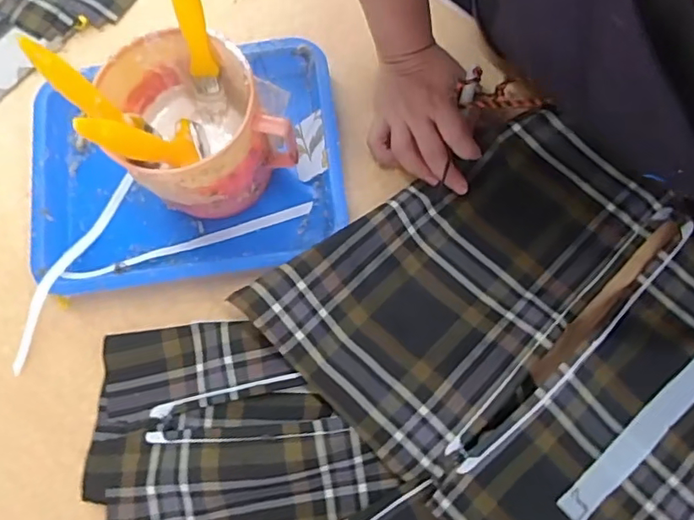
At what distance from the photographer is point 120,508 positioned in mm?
431

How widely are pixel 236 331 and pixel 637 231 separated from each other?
1.163 ft

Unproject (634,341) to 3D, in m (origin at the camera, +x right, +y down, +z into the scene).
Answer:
(0.234, 0.066, 0.443)

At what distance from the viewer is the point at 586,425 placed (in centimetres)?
42.8

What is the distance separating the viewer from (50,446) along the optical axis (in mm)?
460

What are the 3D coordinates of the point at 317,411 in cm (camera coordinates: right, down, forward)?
(-2.4, 12.2, 43.8)

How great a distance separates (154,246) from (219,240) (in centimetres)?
6.0

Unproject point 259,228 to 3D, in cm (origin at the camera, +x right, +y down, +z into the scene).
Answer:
(-8.1, -2.9, 50.2)

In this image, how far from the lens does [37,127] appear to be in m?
0.508

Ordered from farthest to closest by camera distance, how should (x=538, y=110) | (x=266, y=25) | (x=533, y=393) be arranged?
(x=266, y=25) → (x=538, y=110) → (x=533, y=393)

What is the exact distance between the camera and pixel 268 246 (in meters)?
0.493

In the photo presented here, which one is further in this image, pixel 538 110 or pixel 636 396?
pixel 538 110

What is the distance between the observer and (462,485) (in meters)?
0.420

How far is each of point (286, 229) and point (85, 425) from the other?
9.44 inches

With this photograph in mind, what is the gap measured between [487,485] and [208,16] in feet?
1.684

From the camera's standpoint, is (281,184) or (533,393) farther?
(281,184)

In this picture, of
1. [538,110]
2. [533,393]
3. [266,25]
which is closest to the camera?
[533,393]

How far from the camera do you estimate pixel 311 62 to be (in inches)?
20.41

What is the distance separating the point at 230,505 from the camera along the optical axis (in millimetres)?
432

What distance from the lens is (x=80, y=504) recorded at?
44.7 cm

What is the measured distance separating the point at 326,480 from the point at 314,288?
6.05 inches

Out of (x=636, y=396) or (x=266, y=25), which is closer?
(x=636, y=396)

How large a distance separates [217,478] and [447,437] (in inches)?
7.14
